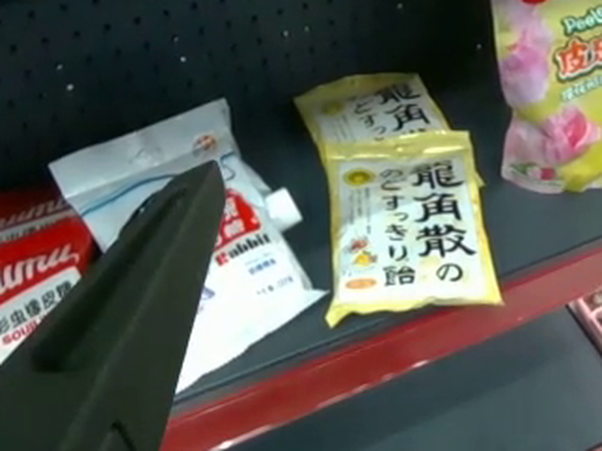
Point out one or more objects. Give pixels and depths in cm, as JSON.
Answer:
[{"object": "pouch", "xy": [588, 36], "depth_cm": 43.5}, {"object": "yellow bags", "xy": [410, 222], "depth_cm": 48.5}, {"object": "white bag", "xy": [248, 293], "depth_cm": 46.2}]

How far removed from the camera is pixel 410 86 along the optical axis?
24.01 inches

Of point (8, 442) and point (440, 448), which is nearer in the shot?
point (8, 442)

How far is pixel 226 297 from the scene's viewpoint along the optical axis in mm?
460

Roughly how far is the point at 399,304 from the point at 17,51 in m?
0.369

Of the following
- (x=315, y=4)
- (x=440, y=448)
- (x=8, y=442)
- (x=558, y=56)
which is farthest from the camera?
(x=440, y=448)

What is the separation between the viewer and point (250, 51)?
0.592m

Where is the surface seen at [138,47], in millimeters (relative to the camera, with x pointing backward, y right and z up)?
(-562, -136, 154)

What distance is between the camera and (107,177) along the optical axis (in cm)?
52.4

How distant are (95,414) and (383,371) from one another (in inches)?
15.95

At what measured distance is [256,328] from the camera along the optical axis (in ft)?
1.497

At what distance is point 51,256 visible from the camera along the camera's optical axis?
479 mm

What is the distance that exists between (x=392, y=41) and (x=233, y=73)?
16.3cm

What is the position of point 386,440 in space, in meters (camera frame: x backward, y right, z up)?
(-0.780, 0.111, -0.276)

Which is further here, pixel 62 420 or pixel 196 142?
pixel 196 142

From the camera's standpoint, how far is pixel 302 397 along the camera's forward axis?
458 mm

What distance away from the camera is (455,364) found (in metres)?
0.827

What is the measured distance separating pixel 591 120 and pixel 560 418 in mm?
456
